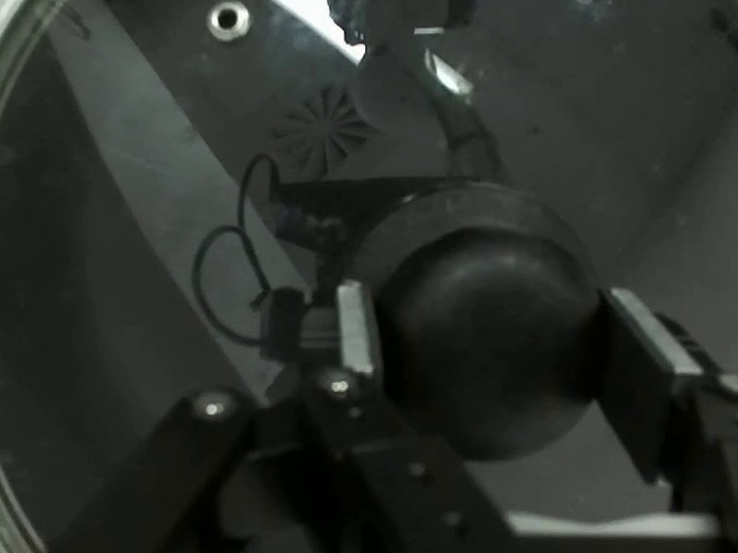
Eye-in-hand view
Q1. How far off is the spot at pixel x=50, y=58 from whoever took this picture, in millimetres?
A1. It's roughly 199 millimetres from the lens.

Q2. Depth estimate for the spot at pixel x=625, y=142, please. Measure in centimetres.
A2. About 21.5 centimetres from the camera.

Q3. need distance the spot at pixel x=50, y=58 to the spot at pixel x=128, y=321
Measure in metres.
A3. Roughly 0.070 metres in a straight line.

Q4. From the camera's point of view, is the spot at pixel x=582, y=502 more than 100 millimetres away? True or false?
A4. True.

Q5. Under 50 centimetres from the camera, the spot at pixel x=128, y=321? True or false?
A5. True.

